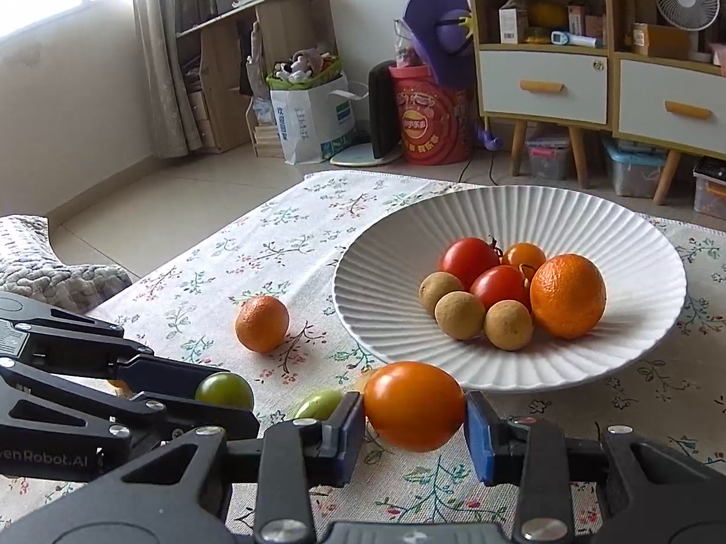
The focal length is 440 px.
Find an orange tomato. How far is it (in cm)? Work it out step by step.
Pixel: (415, 405)
Edges: (403, 361), (427, 451)
Size in pixels = √((427 − 403)² + (451 − 361)²) = 93 px
Actual size ≈ 3.0 cm
Depth = focal length × actual size ÷ size in pixels = 440 × 3.0 ÷ 93 = 14.2 cm
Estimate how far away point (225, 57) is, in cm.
181.3
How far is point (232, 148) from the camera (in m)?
2.047
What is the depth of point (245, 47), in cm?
153.1
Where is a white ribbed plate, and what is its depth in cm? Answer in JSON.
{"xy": [648, 277], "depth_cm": 23.2}
